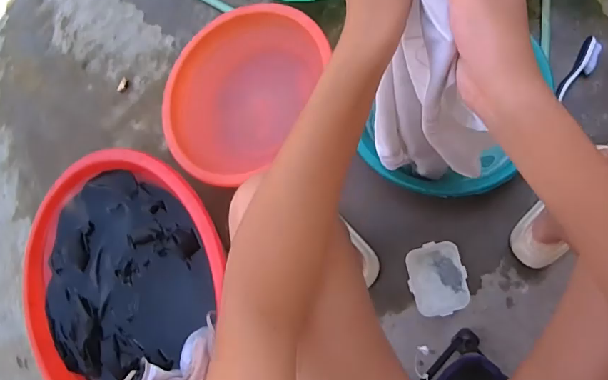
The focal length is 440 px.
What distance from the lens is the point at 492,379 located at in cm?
49.4

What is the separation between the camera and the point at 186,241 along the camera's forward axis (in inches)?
29.57

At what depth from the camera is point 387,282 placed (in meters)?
0.771

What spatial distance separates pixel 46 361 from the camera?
0.838 meters

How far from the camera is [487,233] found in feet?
2.329

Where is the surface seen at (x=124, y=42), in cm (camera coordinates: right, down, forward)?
(-52.1, -39.3, 111.1)

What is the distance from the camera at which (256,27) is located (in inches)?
31.66

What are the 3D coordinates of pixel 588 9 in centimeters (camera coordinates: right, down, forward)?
(59.7, -39.6, 74.5)

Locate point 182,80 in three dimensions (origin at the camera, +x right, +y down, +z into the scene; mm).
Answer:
(-255, -215, 852)

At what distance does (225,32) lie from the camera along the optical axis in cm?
82.6

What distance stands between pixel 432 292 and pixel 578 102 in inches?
18.52

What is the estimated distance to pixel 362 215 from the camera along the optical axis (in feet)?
2.606

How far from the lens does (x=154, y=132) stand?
100.6cm
